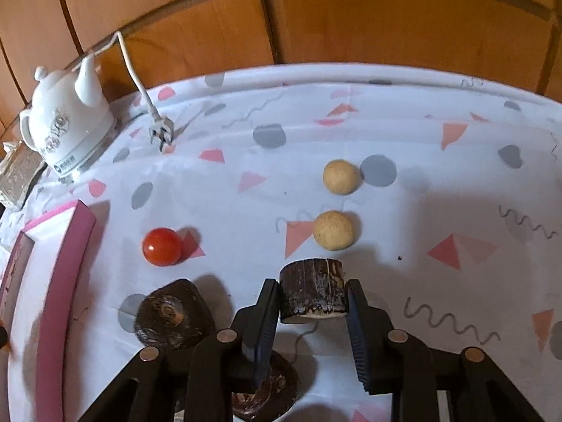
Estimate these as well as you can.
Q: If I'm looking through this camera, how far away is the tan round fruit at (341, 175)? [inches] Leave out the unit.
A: 7.4
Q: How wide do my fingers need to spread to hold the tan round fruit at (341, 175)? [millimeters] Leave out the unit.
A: 27
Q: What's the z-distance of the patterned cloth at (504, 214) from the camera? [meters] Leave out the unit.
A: 0.171
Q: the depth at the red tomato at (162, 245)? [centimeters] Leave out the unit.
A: 15.8
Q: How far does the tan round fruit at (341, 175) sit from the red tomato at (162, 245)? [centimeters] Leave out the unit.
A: 13.6
